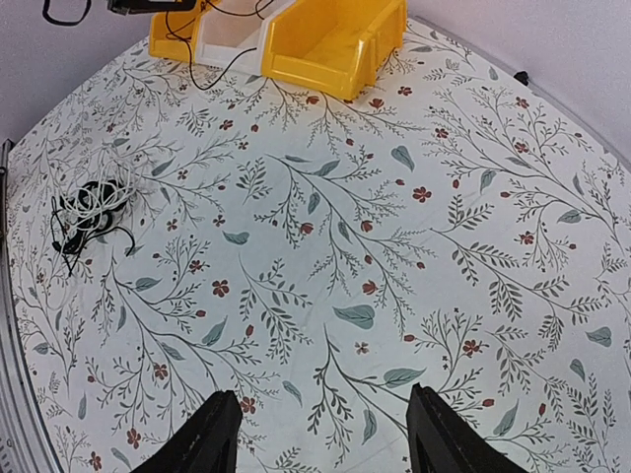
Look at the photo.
Operator: What planar nudge makes the fingers point straight at the yellow plastic open-topped bin at (327, 46) in meters?
Robot: right: 0.015, up: 0.144
